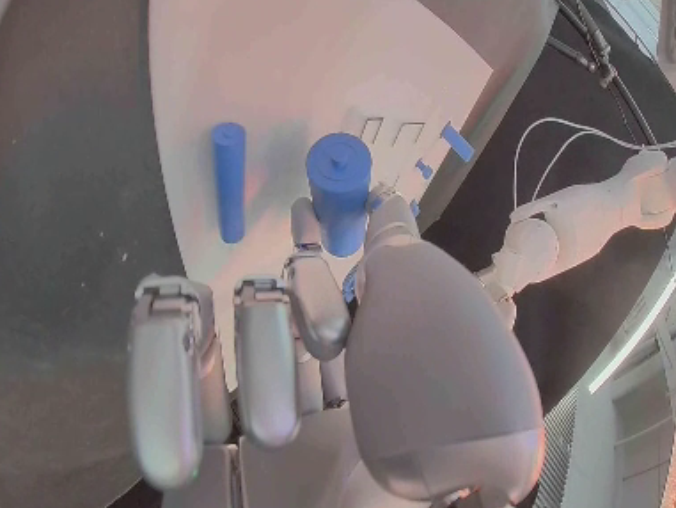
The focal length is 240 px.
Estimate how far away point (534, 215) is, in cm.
34.2
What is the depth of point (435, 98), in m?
0.211
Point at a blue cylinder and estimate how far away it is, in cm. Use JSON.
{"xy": [227, 139], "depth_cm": 8.1}
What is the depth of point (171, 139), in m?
0.071
